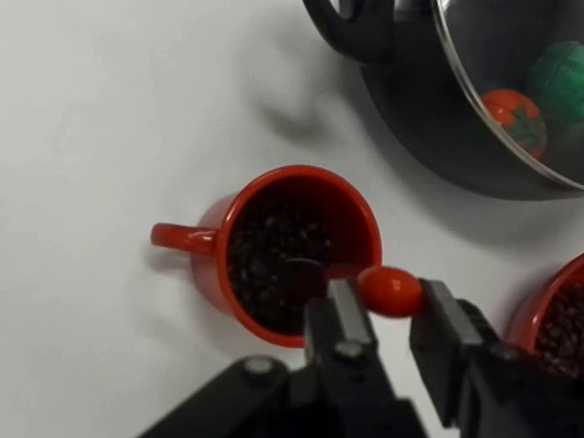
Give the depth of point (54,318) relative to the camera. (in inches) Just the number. 14
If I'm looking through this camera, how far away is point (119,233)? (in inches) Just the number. 14
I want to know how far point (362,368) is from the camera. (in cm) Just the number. 12
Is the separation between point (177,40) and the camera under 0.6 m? yes
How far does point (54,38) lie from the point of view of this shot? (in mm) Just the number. 354
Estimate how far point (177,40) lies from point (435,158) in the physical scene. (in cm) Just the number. 18
